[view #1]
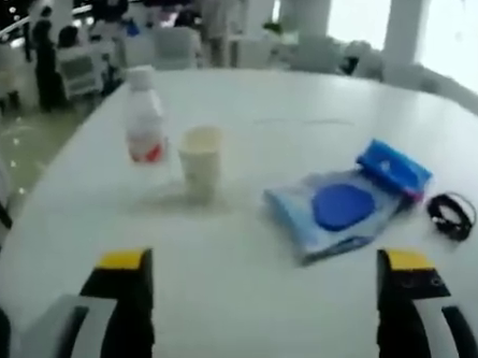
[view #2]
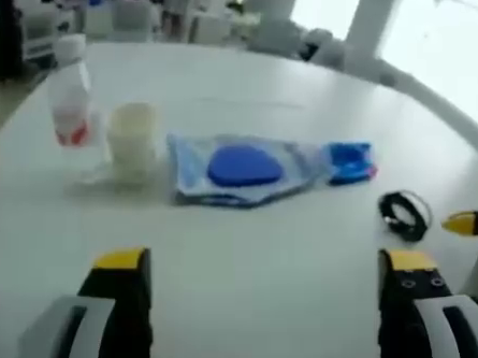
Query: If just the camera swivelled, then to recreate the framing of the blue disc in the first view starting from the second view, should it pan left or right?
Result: left
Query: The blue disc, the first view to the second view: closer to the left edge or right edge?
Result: left edge
